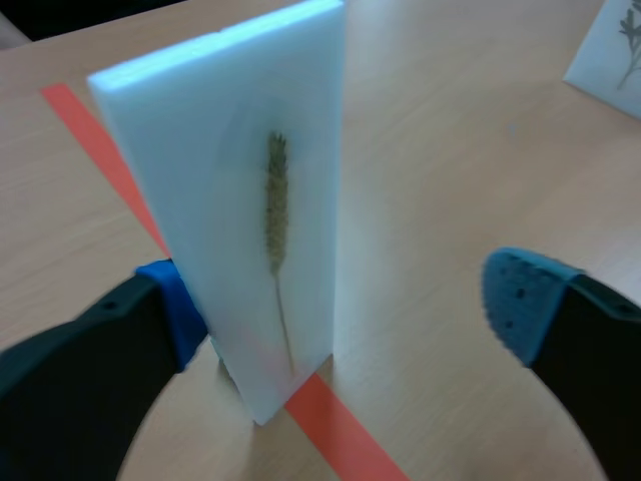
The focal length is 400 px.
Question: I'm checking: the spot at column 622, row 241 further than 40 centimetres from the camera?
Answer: No.

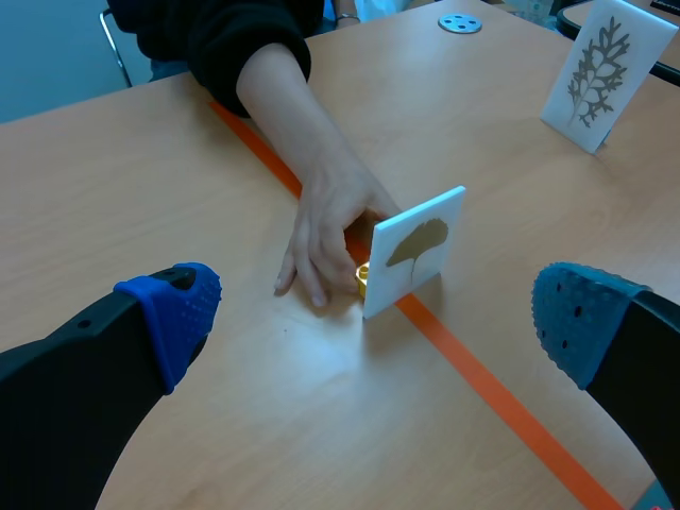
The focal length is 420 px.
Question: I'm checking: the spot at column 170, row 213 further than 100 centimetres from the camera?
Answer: No.

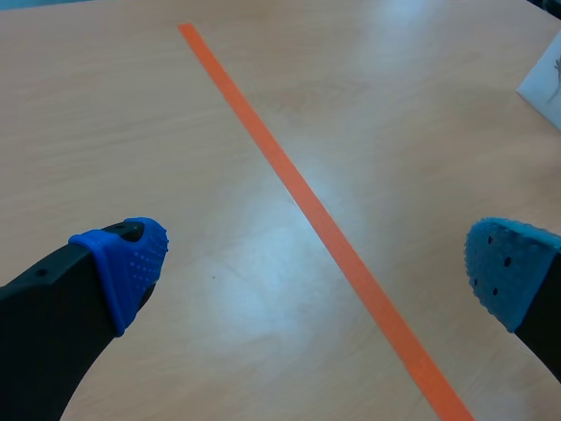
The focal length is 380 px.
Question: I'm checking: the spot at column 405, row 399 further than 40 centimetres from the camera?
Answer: No.

